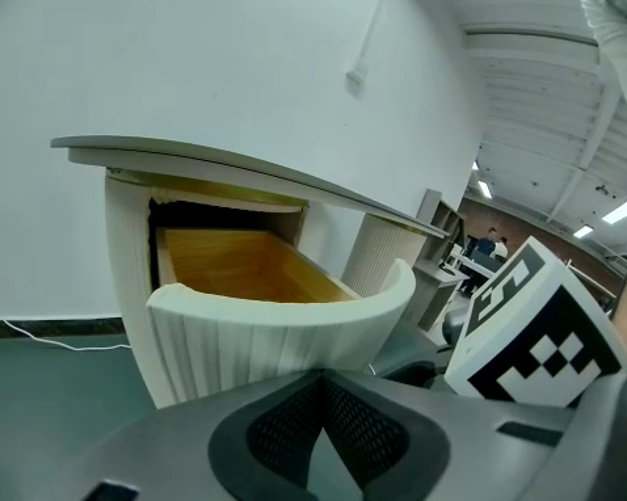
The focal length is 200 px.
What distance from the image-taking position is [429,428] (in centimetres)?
4.3

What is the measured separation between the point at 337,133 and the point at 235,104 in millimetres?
462

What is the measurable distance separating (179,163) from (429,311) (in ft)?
7.579

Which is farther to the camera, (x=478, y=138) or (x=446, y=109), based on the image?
(x=478, y=138)

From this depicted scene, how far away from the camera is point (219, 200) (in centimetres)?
23.0

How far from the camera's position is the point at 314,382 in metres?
0.090

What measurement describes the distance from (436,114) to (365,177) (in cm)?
84.3

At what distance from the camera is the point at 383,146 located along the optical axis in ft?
3.401

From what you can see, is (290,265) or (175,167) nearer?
(175,167)

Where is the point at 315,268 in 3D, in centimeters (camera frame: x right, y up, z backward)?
(0.3, -2.8, -31.4)

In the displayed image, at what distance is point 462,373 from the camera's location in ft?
0.195

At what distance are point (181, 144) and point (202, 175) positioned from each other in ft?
0.105

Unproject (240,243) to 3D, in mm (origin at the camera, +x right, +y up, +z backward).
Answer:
(-131, 15, -348)

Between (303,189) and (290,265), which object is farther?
(290,265)

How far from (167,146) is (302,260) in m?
0.253

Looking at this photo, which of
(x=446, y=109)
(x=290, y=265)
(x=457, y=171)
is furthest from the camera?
(x=457, y=171)

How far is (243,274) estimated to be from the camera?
1.238ft

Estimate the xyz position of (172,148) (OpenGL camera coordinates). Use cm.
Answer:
(-9.8, 7.3, -11.7)

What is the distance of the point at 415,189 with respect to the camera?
1364 mm

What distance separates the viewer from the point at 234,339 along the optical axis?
0.307 ft

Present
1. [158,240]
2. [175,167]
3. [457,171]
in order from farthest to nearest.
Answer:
[457,171] → [158,240] → [175,167]

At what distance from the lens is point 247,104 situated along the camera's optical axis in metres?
0.622

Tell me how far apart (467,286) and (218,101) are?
5317mm
